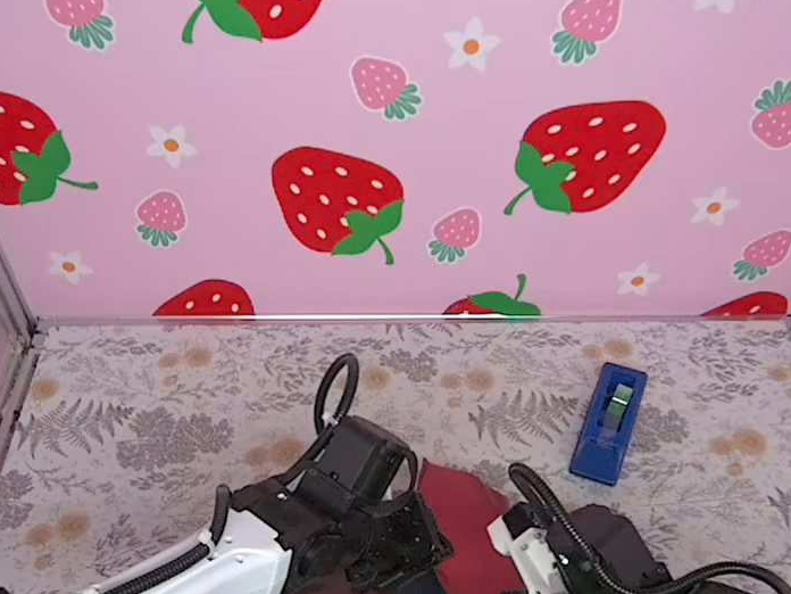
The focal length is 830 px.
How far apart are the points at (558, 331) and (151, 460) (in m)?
0.615
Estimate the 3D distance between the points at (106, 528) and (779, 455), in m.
0.871
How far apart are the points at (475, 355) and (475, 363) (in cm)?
1.8
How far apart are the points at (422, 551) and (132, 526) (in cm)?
43.6
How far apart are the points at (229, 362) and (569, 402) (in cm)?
48.5
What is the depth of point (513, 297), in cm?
125.3
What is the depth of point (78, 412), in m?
1.135
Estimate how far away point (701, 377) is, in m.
1.183
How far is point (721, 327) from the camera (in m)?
1.250
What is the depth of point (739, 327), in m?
1.247
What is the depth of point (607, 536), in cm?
63.1
